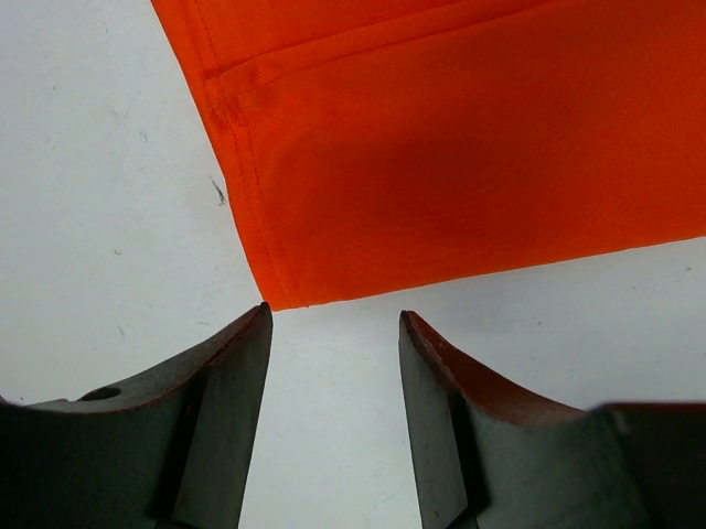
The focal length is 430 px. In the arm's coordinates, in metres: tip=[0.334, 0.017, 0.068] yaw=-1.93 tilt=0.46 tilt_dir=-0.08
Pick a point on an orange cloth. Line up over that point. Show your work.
Orange cloth: pixel (405, 143)
Spot straight below the gripper: (354, 260)
Error right in the picture ≈ 0.019 m
Error up in the picture ≈ 0.051 m
Picture right, in the arm's axes = (cos(yaw), sin(yaw)) = (cos(-1.93), sin(-1.93)) = (-0.352, -0.936)
Picture up, in the arm's axes = (-sin(yaw), cos(yaw)) = (0.936, -0.352)
Move = error right × picture right + error up × picture up = 0.019 × (-0.352, -0.936) + 0.051 × (0.936, -0.352) = (0.041, -0.036) m
Target = tip + move = (0.334, 0.017) + (0.041, -0.036) = (0.375, -0.019) m
Length of the move = √(0.041² + (-0.036)²) = 0.055 m
Lined up already (within 0.02 m)? 0.055 ≥ 0.02, so no
